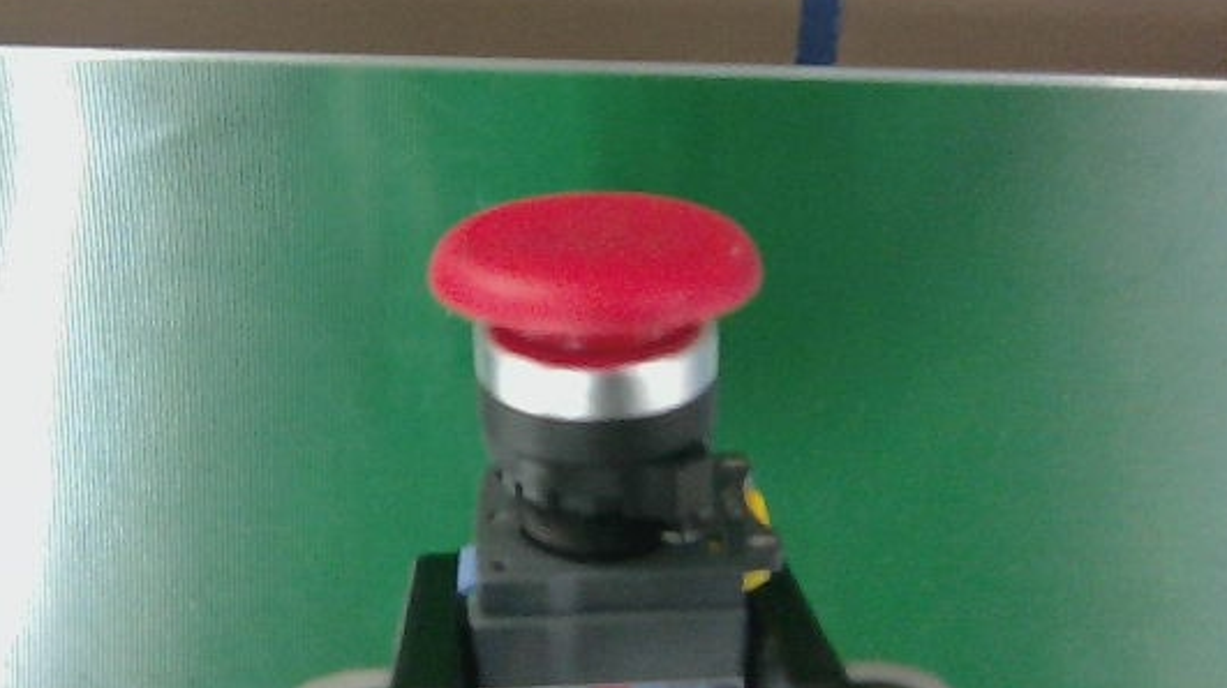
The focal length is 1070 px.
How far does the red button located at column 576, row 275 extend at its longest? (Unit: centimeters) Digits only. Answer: 4.2
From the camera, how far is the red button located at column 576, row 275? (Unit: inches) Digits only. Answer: 5.2
